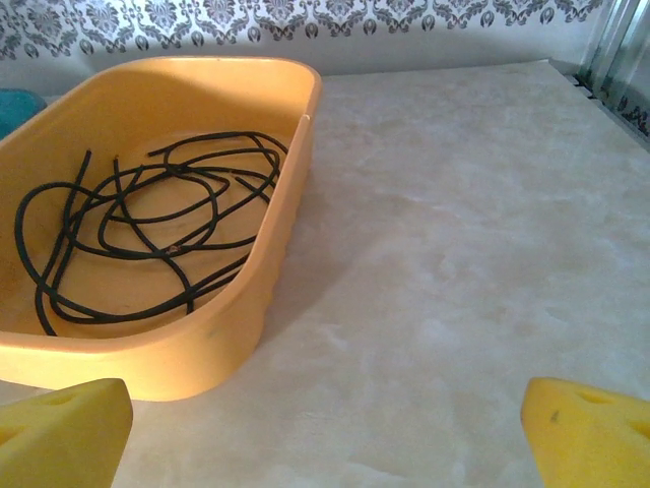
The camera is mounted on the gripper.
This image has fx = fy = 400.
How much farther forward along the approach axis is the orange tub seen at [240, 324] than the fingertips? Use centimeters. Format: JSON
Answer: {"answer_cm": 6.2}
